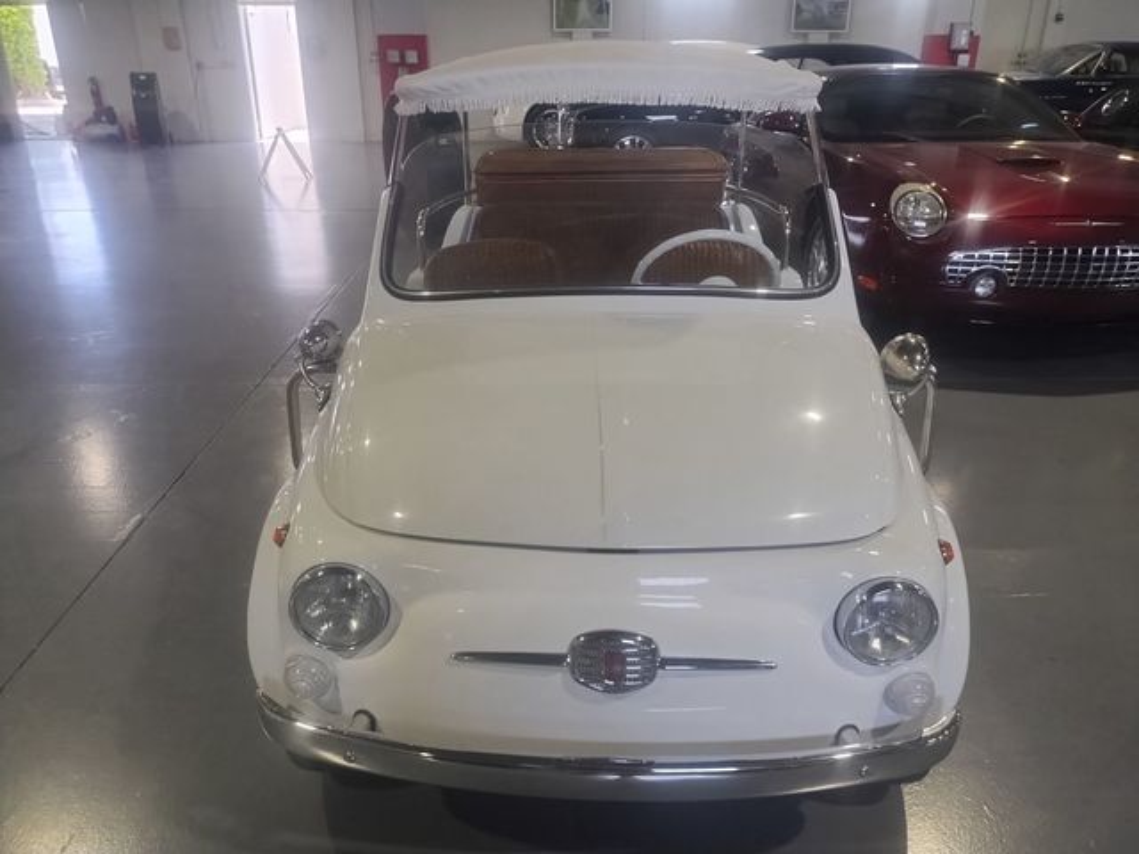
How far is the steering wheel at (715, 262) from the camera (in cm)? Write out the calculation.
Edges: (635, 267), (781, 270)
Actual size ≈ 39.6 cm
Apparent size = √((781 − 635)² + (270 − 267)²) = 146 px
Focal length ≈ 820 px
Distance from the camera = focal length × actual size / apparent size = 820 × 39.6 / 146 = 222.4 cm
